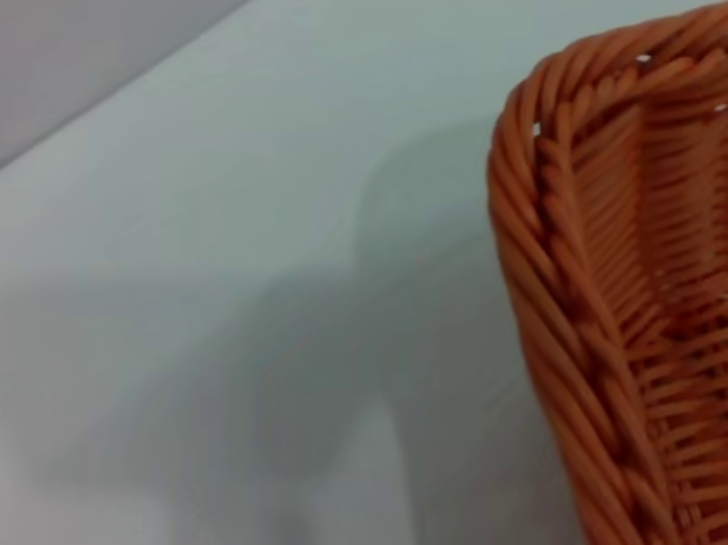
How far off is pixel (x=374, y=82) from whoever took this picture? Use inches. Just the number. 12.7
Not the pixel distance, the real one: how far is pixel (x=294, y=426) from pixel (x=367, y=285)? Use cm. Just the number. 4.4
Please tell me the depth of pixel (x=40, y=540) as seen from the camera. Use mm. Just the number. 274
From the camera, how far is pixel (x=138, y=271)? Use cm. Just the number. 30.3
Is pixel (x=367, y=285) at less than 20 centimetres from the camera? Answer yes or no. no
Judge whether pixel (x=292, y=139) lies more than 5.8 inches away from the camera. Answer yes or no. yes
